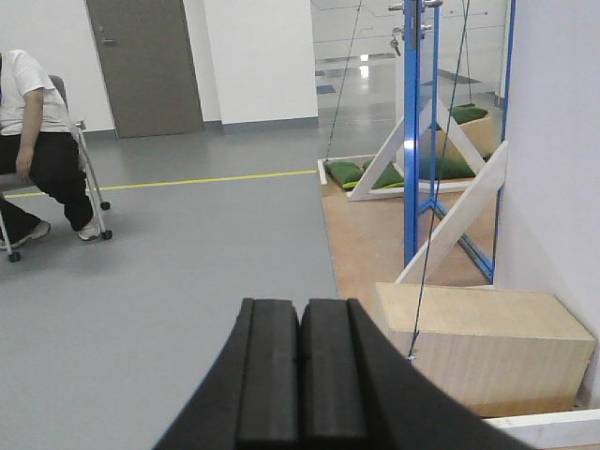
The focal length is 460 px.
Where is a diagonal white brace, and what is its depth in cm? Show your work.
Location: (455, 219)
Edges: (449, 210), (469, 225)
Apparent size = √((469 − 449)² + (225 − 210)²) = 25 px
True size ≈ 8.9 cm
Depth = focal length × true size ÷ apparent size = 460 × 8.9 ÷ 25 = 163.8 cm
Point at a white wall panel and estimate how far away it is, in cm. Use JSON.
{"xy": [553, 142], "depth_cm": 122.6}
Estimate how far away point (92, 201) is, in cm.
261.3
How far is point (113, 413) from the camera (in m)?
1.359
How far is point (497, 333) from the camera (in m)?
1.086
